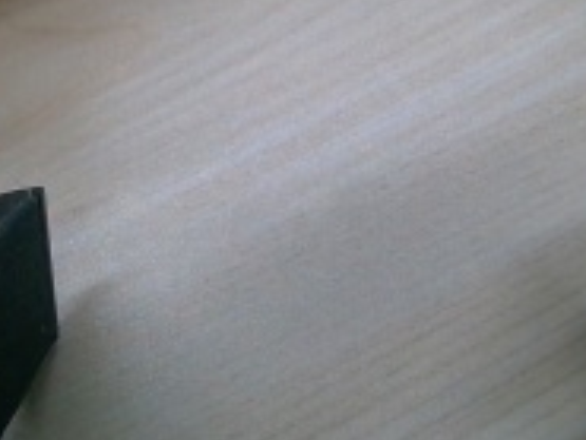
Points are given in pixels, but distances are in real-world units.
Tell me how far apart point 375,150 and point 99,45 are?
5.5cm

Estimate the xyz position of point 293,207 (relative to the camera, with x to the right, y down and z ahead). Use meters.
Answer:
(0.000, -0.002, 0.115)

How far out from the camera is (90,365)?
103 millimetres

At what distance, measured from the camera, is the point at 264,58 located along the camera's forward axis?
0.127m

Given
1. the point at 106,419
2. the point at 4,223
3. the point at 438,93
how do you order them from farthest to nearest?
the point at 438,93, the point at 106,419, the point at 4,223

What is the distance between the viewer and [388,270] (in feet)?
0.364

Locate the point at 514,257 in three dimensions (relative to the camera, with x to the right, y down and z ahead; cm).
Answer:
(3.6, 0.6, 11.2)

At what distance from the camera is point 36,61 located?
0.412 ft

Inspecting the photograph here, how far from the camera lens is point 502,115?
123 mm

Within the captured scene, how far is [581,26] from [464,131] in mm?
35

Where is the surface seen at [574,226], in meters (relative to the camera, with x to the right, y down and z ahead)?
(0.046, 0.001, 0.115)

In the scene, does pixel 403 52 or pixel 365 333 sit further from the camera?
pixel 403 52

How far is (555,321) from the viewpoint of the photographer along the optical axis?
0.355 ft

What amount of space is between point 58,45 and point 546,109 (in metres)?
0.091

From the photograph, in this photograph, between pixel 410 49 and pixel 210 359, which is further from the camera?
pixel 410 49

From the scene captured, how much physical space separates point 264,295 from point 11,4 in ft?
0.254

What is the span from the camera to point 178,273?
11.0cm

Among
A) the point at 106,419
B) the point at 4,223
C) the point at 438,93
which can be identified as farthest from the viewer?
the point at 438,93

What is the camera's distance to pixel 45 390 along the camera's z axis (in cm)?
10.2

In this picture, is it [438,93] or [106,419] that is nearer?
[106,419]

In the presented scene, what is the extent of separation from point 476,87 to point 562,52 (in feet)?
0.062

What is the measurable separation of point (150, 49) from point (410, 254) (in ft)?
0.201

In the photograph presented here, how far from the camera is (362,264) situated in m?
0.111
